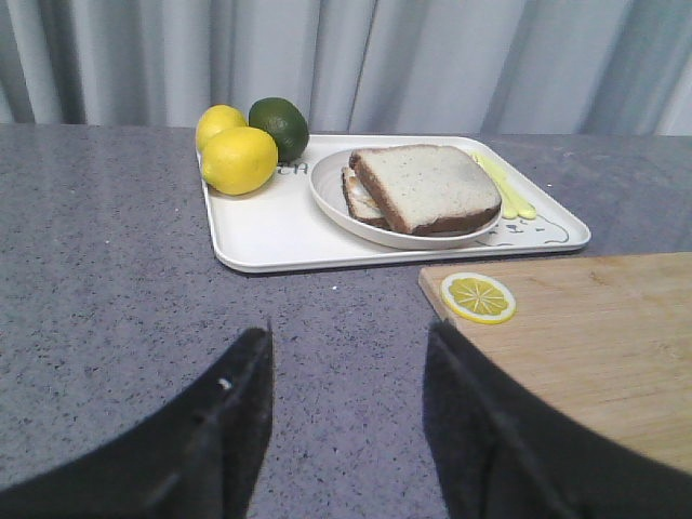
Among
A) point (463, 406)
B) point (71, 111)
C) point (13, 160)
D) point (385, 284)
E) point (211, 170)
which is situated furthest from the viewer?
point (71, 111)

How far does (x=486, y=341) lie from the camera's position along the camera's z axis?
14.83 inches

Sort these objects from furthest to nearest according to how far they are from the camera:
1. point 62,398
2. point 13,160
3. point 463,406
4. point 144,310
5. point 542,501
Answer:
point 13,160 → point 144,310 → point 62,398 → point 463,406 → point 542,501

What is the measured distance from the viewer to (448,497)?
9.8cm

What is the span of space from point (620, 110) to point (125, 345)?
34.68 inches

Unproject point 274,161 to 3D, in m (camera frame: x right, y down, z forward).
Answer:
(-0.073, -0.075, 0.534)

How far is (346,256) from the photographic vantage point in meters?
0.463

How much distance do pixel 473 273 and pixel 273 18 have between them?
39.4 centimetres

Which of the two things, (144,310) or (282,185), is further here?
(282,185)

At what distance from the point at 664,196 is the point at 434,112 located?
13.00 inches

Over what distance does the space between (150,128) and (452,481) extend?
24.89 inches

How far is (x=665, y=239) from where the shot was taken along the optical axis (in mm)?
575

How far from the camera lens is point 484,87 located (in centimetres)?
78.1

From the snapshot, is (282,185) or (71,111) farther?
(71,111)

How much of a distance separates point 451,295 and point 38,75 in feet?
1.710

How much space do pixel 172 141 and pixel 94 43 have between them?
0.443 ft

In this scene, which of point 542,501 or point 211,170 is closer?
point 542,501

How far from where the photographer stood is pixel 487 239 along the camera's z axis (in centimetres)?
52.4

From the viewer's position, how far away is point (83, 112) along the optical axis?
655 millimetres

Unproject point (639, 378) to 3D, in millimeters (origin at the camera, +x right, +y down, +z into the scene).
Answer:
(201, 98, 367)

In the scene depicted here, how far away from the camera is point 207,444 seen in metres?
0.073

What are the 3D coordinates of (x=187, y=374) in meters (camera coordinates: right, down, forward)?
(-0.101, 0.088, 0.338)

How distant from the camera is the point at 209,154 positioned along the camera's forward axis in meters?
0.500
